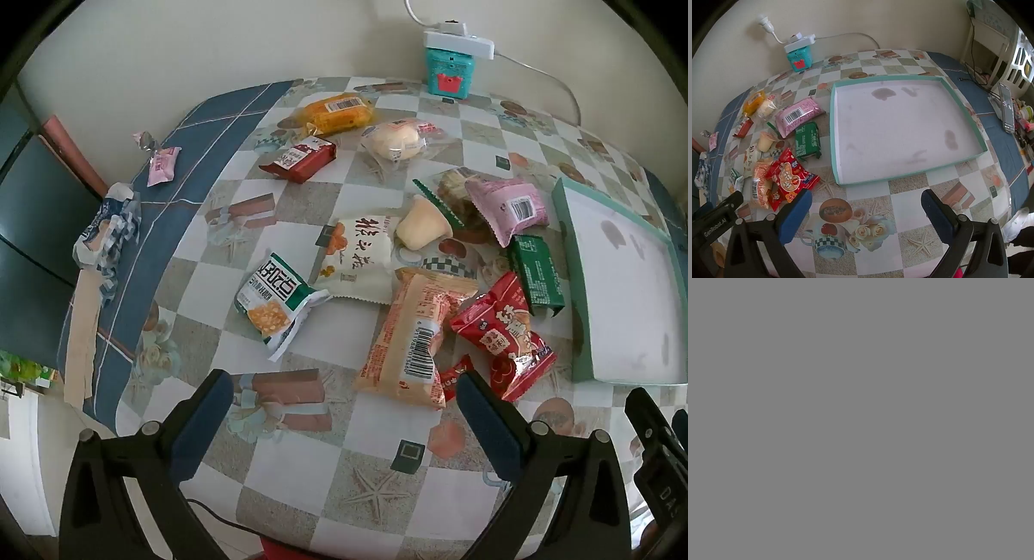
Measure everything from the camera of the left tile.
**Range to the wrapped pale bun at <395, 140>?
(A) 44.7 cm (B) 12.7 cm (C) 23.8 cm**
(C) 23.8 cm

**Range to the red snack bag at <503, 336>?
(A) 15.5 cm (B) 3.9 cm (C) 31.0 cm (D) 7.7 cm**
(A) 15.5 cm

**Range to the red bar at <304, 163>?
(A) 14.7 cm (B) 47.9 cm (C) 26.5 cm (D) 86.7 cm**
(C) 26.5 cm

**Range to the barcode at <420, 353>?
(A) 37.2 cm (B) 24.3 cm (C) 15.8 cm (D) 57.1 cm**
(C) 15.8 cm

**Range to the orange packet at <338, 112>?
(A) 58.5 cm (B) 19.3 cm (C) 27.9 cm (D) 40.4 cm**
(C) 27.9 cm

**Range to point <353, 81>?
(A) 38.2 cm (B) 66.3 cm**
(A) 38.2 cm

